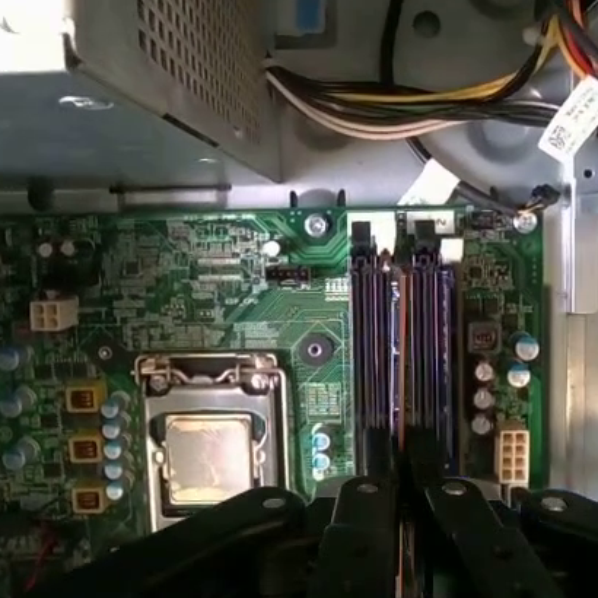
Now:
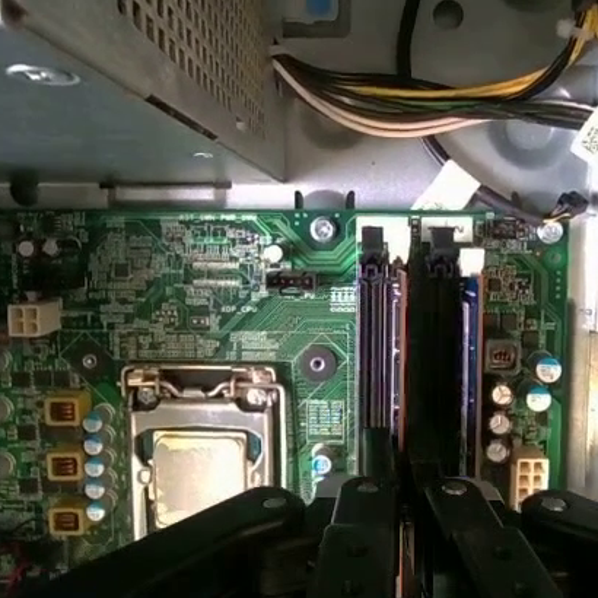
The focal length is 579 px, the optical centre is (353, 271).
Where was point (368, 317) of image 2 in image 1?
[360, 305]
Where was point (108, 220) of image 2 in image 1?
[119, 223]
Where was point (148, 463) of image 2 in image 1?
[161, 444]
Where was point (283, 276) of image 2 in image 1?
[281, 269]
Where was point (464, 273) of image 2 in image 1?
[445, 262]
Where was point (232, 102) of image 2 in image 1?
[231, 114]
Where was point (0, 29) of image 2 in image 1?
[63, 74]
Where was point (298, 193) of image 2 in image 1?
[292, 192]
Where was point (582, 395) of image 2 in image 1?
[561, 374]
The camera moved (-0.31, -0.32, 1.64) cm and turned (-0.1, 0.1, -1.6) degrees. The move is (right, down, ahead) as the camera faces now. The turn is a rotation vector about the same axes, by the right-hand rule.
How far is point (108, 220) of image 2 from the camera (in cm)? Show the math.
Match in image 1: (119, 223)
Lens distortion: small
Corrected for the turn = (119, 223) rotated by (0.1, -0.1, 1.6) degrees = (119, 215)
Shift in x = 119 - 108 = 11 px
Pixels from centre = 119 - 353 = -234 px
Depth = (focal length * move right - pixels from centre * move ahead) / shift = (579 * (-0.31) - (-234) * 1.64) / 11 = (-179.49 - (-383.76)) / 11 = 204.27 / 11 = 18.6 cm
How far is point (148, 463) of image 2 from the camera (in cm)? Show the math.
Match in image 1: (161, 444)
Lens distortion: small
Corrected for the turn = (161, 444) rotated by (0.1, -0.1, 1.6) degrees = (155, 438)
Shift in y = 438 - 463 = -25 px
Pixels from centre = 438 - 271 = 167 px
Depth = (focal length * move down - pixels from centre * move ahead) / shift = (579 * (-0.32) - 167 * 1.64) / (-25) = (-185.28 - 273.88) / (-25) = -459.16 / (-25) = 18.4 cm
